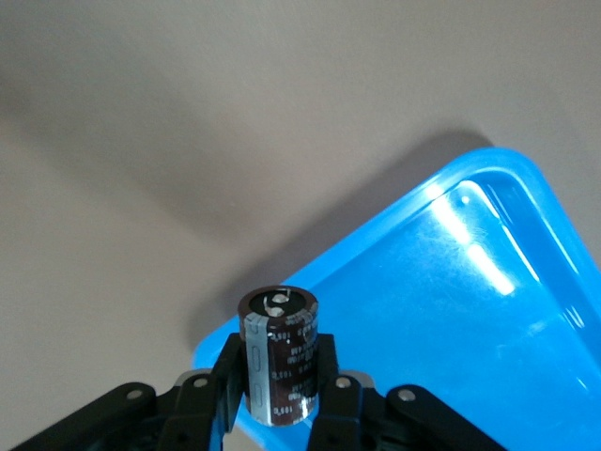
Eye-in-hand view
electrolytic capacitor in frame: Yes
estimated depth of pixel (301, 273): 0.23 metres
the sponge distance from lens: No sponge visible
